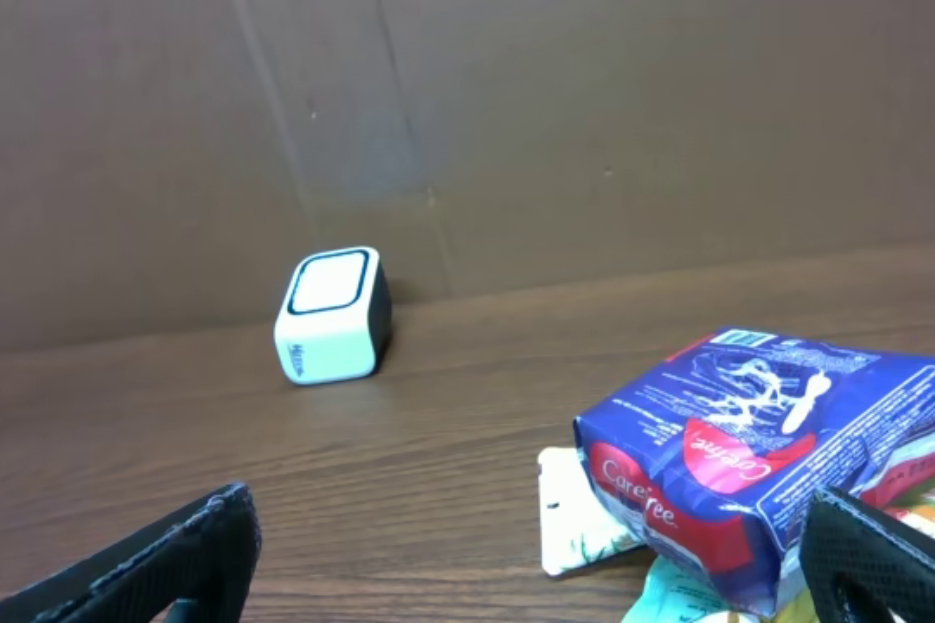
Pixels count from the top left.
How far away is the barcode located at 736,336 from the hand's fingertips?
A. 165 mm
B. 339 mm
C. 236 mm
C
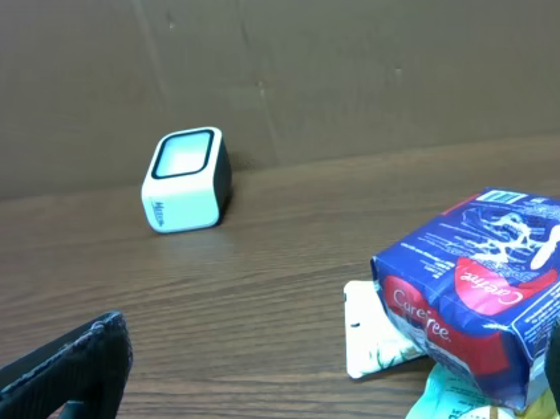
How far away is the barcode located at 496,195 from the hand's fingertips?
A. 125 mm
B. 235 mm
B
